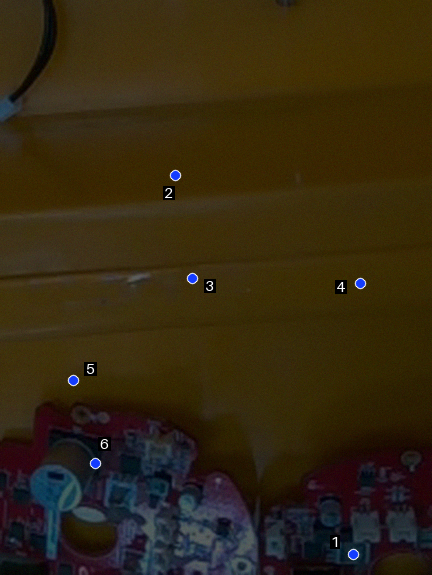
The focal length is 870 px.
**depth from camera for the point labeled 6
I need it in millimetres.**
274

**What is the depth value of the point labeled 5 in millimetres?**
274

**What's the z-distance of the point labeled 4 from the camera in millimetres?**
185

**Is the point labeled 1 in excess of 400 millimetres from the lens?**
no

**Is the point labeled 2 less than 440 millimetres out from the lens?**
yes

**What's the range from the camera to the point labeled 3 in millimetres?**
187

